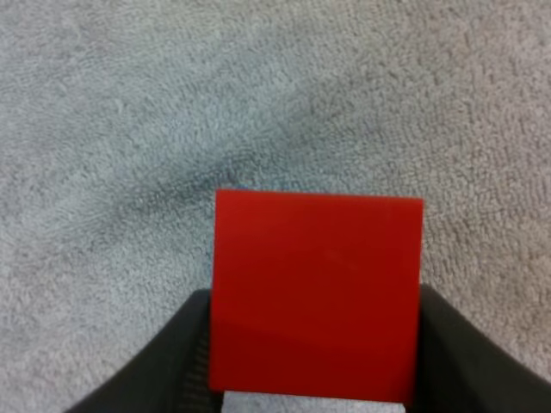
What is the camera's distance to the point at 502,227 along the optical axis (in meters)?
0.19

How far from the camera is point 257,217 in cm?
10.7

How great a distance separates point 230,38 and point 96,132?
2.42 inches

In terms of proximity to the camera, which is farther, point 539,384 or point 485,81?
point 485,81

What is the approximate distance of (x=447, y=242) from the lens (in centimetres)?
19.3

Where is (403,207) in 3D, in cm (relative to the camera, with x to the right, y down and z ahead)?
(2.4, -0.1, 10.5)

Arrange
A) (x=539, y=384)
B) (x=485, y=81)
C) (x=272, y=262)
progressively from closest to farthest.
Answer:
(x=539, y=384) < (x=272, y=262) < (x=485, y=81)

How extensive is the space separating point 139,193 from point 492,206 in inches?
5.14

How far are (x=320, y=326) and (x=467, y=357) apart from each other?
2.9 centimetres

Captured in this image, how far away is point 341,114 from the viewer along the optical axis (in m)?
0.20

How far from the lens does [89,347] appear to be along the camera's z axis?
0.20 m

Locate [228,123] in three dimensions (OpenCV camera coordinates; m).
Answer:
(-0.020, -0.034, 0.196)

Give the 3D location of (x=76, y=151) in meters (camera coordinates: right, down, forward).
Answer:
(-0.078, -0.024, 0.200)

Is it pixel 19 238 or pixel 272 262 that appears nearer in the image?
pixel 272 262

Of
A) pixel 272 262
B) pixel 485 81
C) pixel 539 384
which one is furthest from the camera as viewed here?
pixel 485 81

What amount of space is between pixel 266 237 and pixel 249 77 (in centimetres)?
10.6

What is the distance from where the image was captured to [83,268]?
7.85 inches

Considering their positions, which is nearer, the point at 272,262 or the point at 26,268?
the point at 272,262

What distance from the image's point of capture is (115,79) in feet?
0.65

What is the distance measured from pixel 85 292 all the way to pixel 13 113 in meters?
0.07

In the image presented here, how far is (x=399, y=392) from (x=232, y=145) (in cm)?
11.7

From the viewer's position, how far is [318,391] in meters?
0.11

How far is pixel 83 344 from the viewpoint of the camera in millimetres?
199
